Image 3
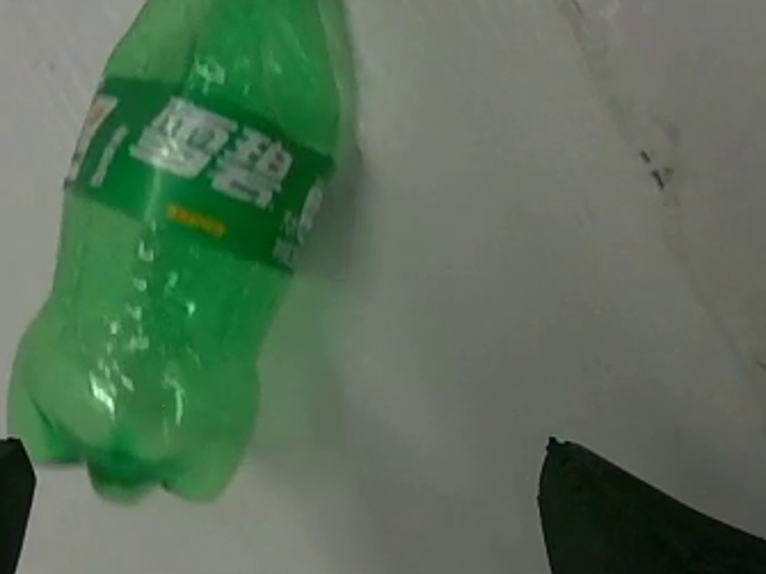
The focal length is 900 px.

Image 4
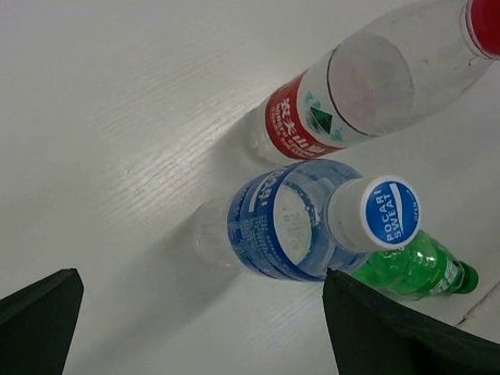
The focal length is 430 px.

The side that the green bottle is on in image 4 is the right.
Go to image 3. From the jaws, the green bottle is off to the left as seen in the photo.
